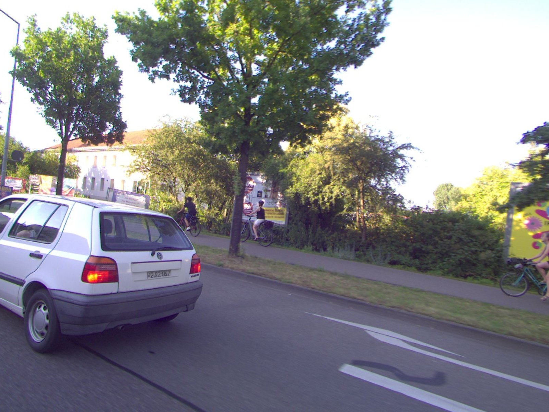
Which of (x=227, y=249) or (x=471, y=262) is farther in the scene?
(x=471, y=262)

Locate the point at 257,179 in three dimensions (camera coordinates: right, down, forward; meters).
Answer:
(-0.97, -1.47, 19.40)

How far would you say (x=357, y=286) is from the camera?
8.28m

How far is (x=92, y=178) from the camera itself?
2131 inches

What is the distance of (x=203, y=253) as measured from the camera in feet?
12.7

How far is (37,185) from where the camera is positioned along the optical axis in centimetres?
3665

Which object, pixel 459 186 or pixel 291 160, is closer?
pixel 291 160

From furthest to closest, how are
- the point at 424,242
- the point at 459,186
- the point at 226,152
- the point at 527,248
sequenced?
1. the point at 459,186
2. the point at 424,242
3. the point at 527,248
4. the point at 226,152

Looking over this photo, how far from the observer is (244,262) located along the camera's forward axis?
9.31 m

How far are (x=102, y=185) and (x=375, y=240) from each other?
48894mm

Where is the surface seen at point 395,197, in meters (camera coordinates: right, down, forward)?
(5.19, -0.34, 14.78)

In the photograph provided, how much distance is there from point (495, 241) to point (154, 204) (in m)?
21.7

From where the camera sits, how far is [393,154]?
43.6 ft

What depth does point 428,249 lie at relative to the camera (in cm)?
1375

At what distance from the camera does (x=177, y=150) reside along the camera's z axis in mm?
20201

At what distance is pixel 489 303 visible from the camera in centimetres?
801

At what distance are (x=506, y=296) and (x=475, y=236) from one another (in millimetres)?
4745

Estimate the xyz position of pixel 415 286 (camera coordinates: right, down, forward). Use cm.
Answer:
(374, 207, 908)

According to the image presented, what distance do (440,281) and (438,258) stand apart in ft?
12.4

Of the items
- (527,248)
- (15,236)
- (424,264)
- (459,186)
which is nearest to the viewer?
(15,236)

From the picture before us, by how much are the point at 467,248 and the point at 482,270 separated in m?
0.89

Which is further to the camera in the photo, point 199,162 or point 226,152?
point 199,162

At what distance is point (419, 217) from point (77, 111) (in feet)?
51.6
